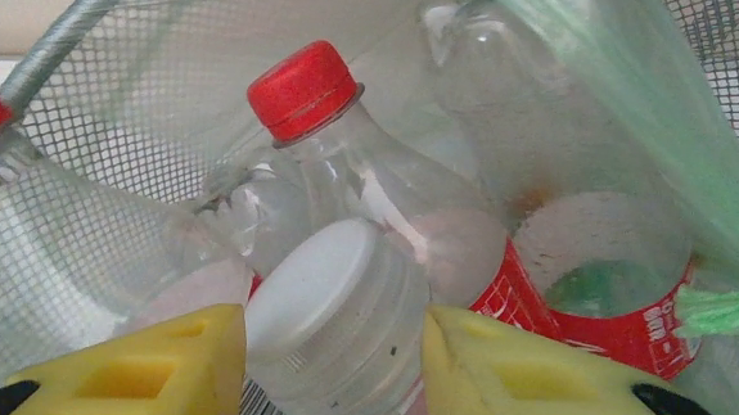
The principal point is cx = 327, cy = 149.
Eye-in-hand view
Assuming the axes x right, y down, z forward, what is the location of the bottle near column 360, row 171 in cm relative to the camera? Answer: (0.9, 0.6, 14.5)
